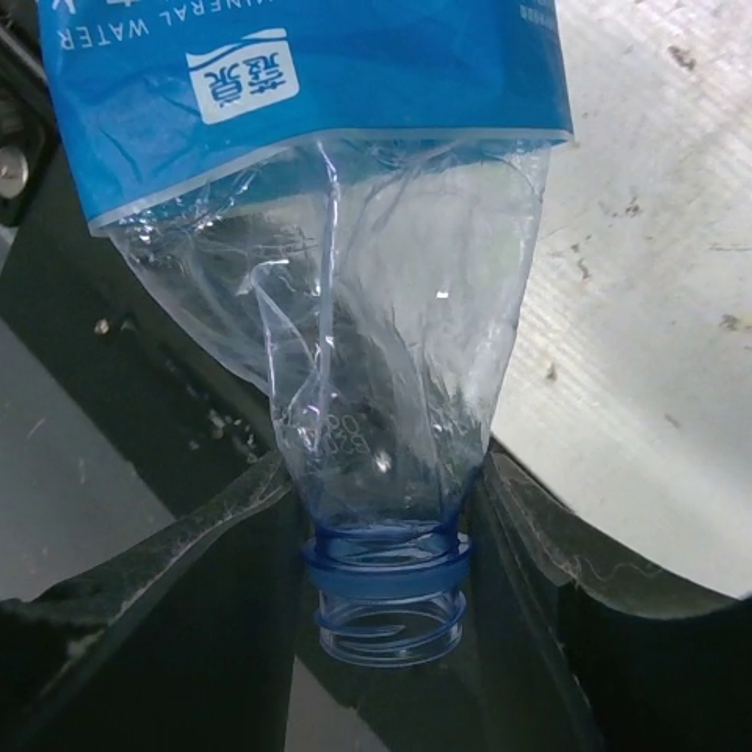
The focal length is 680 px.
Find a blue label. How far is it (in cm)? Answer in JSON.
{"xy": [196, 82], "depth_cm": 10.1}
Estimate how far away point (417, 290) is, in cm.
11.6
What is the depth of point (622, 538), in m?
0.277
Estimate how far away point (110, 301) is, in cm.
37.8
